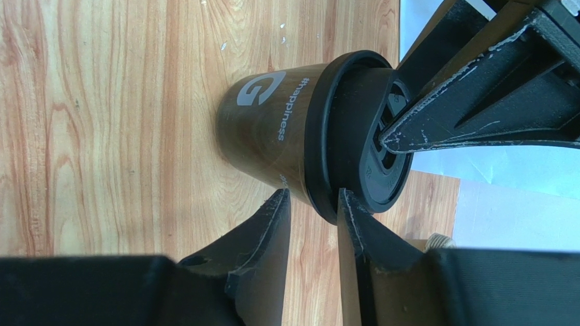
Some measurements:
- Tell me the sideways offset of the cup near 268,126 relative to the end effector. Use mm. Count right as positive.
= -21
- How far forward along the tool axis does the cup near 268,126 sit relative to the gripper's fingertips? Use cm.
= 3.6
